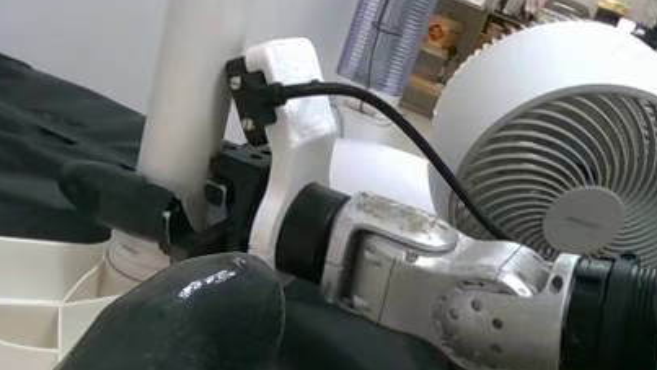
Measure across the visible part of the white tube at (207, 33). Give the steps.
True size ≈ 3.4 cm
Endpoints: (166, 25), (241, 40)
Apparent size = √((241 - 166)² + (40 - 25)²) = 76 px
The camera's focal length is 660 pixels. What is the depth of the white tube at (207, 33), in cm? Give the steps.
Depth = focal length · true size / apparent size = 660 · 3.4 / 76 = 29.5 cm
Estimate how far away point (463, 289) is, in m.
0.300
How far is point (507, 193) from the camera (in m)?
0.563
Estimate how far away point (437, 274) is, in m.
0.303
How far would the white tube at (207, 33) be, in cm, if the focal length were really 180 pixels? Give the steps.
Depth = focal length · true size / apparent size = 180 · 3.4 / 76 = 8.1 cm
